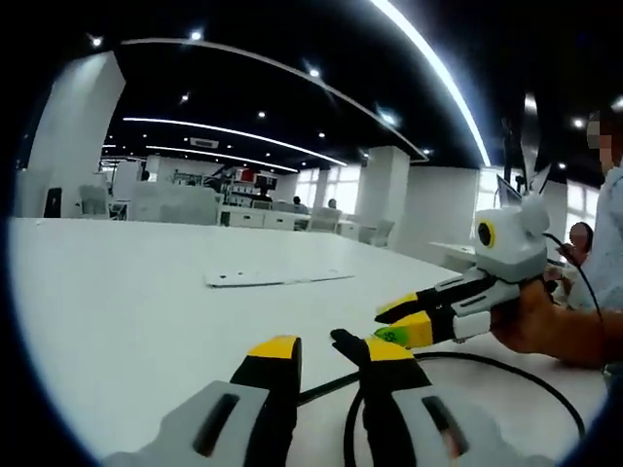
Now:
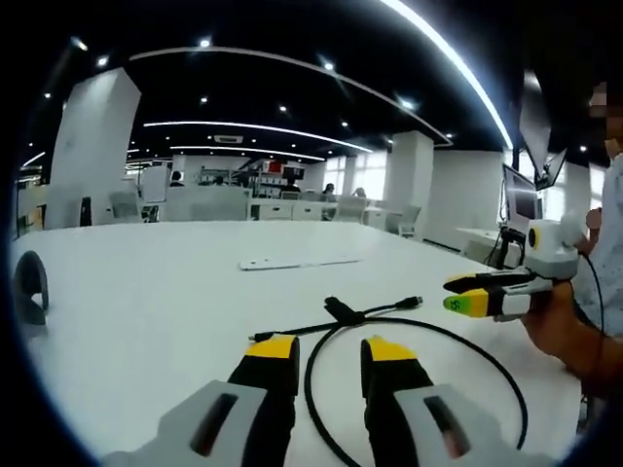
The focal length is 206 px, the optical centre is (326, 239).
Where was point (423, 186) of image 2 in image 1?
[397, 201]
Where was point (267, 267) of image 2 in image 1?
[239, 283]
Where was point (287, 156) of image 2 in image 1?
[260, 165]
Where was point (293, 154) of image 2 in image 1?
[266, 163]
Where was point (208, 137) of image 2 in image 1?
[185, 139]
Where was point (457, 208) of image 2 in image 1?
[430, 224]
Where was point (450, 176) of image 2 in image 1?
[424, 192]
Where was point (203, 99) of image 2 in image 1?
[185, 97]
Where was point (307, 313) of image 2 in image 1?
[310, 357]
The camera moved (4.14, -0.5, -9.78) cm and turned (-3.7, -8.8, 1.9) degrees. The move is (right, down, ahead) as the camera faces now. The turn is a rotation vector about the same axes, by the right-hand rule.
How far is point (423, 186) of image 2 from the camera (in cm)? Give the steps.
Match in image 1: (397, 201)
Lens distortion: too large to triangulate
Depth by eye ≈ 411.2 cm
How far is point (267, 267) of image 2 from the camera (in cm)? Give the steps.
Match in image 1: (239, 283)
Lens distortion: too large to triangulate
Depth by eye ≈ 40.8 cm
